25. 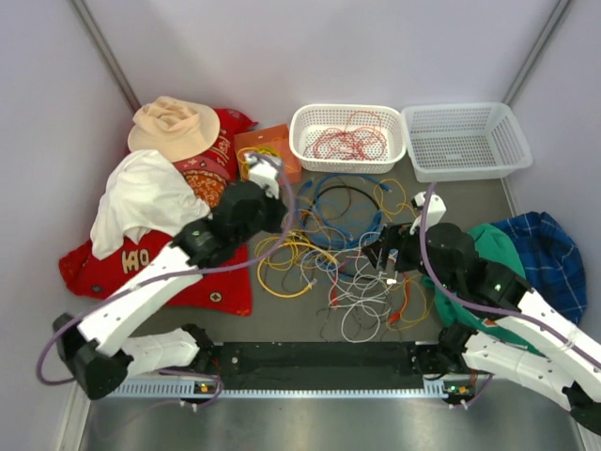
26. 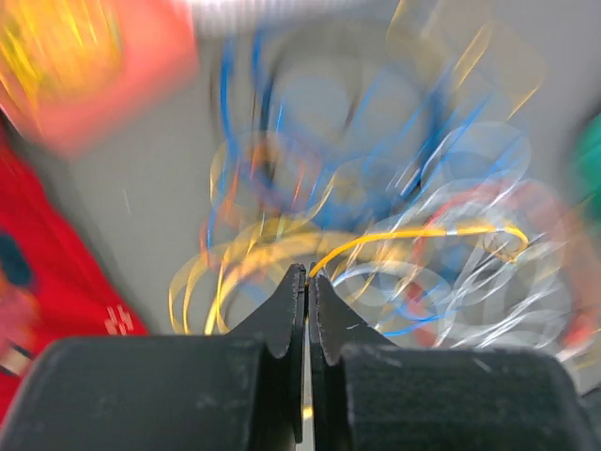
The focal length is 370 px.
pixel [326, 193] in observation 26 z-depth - 39.0 centimetres
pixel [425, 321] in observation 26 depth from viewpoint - 37.9 centimetres
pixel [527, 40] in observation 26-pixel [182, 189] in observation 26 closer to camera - pixel [182, 189] in observation 26
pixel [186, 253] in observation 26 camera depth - 36.4 centimetres
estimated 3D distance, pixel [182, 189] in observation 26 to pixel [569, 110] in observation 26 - 46.8 centimetres
